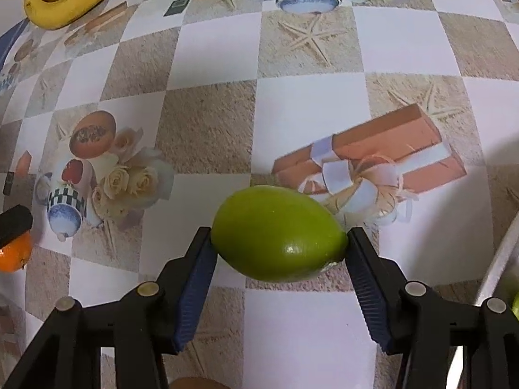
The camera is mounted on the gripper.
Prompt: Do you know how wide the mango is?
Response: 3.6 centimeters

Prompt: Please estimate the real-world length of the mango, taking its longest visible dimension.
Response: 5.1 centimeters

